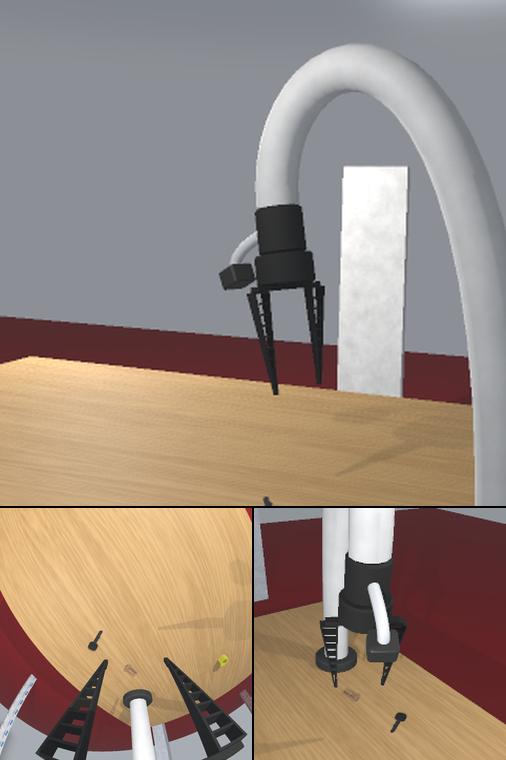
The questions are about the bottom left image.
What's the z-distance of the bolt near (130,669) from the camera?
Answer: 11.1 in.
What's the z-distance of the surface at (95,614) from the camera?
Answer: 8.9 in.
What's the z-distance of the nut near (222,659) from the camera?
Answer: 11.0 in.
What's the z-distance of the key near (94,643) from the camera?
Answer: 9.9 in.
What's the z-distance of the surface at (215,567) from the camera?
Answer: 7.2 in.
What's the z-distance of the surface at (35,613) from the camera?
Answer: 8.6 in.
